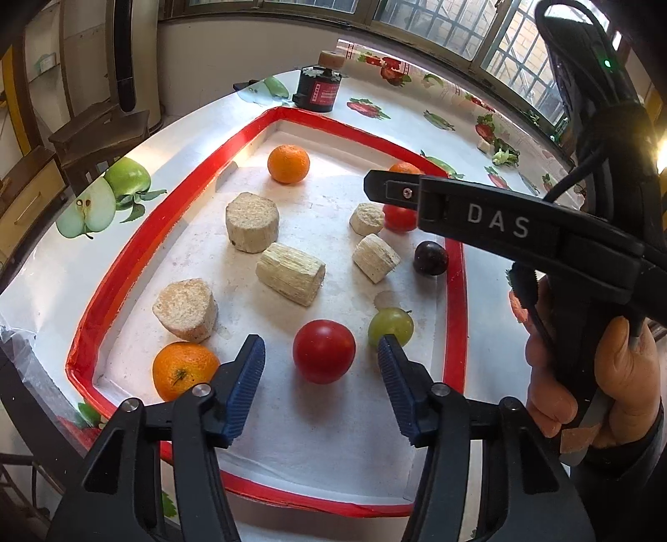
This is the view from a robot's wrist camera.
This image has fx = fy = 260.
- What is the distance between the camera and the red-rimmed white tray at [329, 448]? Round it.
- 5 in.
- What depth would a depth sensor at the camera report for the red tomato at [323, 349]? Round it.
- 4 in.
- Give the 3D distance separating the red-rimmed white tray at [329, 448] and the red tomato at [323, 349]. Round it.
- 2 in.
